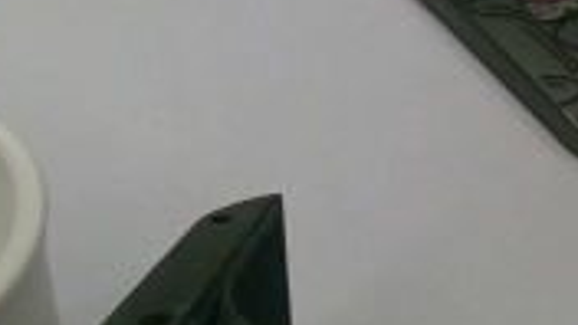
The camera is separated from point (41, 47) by 25.8 cm.
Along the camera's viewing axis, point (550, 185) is 23.4 cm out.
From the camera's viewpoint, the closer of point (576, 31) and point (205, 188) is point (205, 188).
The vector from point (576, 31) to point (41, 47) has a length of 19.4 cm.
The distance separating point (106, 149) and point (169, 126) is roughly 2.0 cm.
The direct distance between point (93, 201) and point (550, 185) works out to 14.3 cm.
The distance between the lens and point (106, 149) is 22.9 cm.
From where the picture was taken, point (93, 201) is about 21.5 cm away.
